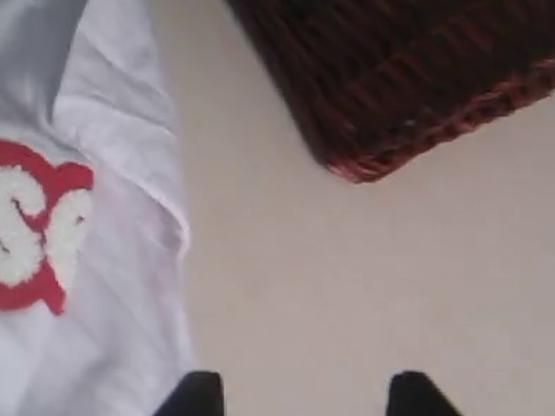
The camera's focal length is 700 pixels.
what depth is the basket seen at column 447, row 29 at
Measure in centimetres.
32.2 cm.
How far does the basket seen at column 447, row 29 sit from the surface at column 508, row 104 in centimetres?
5.0 cm.
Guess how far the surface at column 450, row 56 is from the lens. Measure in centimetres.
32.8 cm.
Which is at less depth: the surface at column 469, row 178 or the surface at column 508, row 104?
The surface at column 508, row 104.
